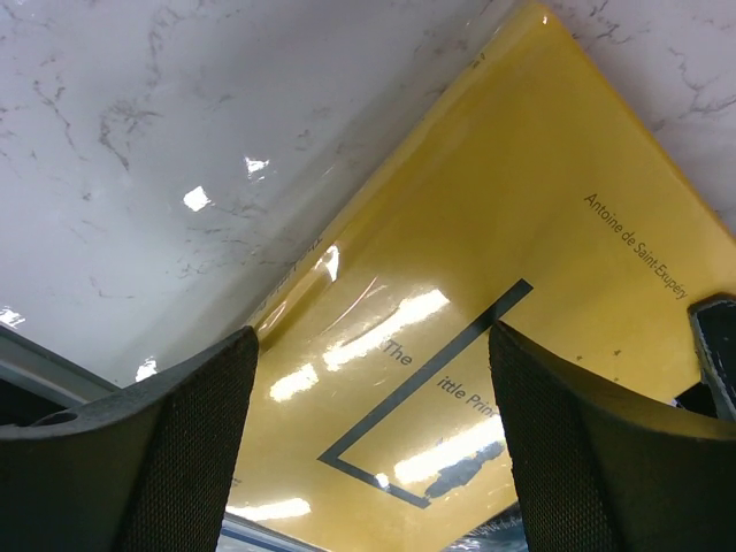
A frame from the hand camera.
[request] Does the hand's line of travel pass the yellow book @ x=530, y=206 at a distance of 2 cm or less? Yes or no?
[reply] no
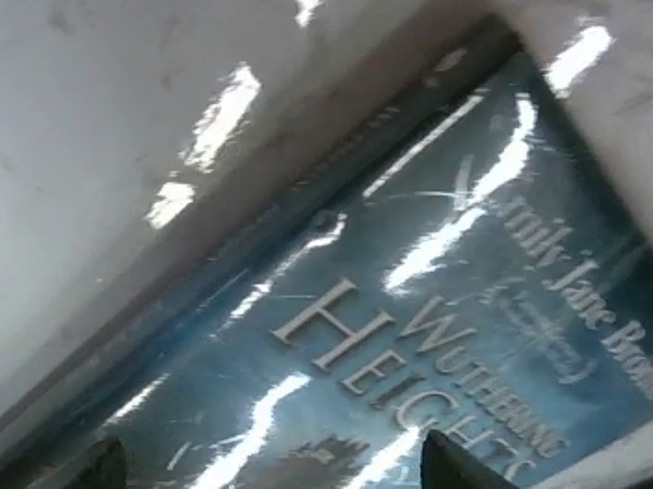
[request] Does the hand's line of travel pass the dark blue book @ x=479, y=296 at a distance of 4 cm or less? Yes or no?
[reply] no
